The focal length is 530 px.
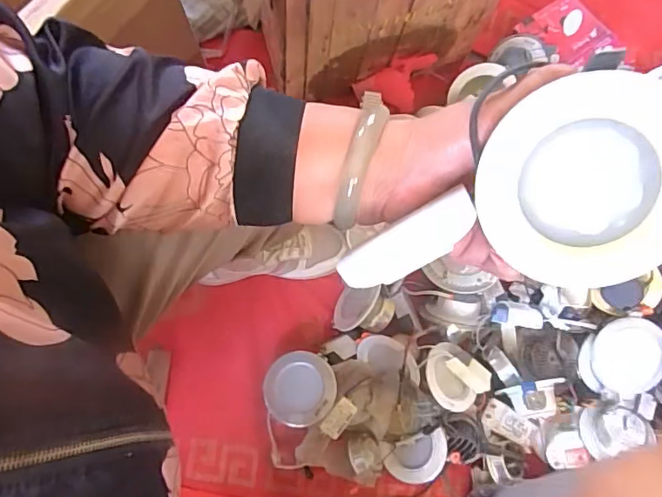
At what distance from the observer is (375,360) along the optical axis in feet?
2.55

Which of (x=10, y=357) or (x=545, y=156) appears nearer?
(x=10, y=357)

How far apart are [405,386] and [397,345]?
55 millimetres

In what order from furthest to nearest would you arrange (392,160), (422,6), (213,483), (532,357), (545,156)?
(532,357) → (213,483) → (422,6) → (392,160) → (545,156)

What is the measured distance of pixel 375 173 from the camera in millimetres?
303

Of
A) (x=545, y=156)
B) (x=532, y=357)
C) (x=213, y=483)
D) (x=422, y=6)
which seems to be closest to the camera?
(x=545, y=156)

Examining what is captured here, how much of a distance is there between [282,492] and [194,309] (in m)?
0.29

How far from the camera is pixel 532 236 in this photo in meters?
0.28

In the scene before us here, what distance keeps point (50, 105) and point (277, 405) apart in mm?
568

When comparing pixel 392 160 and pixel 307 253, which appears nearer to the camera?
pixel 392 160

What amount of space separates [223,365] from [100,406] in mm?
559

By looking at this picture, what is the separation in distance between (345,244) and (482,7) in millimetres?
379

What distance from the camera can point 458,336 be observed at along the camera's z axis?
772 millimetres

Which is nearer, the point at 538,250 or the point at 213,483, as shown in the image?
the point at 538,250

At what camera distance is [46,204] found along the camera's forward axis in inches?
10.69

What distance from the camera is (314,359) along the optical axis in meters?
0.76

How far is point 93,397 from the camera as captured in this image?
252 mm

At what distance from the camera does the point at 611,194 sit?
0.865 ft

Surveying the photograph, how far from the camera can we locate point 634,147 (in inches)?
10.01

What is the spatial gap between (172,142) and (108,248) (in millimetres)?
132

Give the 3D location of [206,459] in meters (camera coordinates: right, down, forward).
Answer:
(-0.177, 0.300, 0.752)

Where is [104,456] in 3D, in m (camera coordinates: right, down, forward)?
(-0.107, 0.099, 0.248)

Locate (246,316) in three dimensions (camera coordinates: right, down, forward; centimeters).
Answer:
(-13.1, 10.5, 81.9)
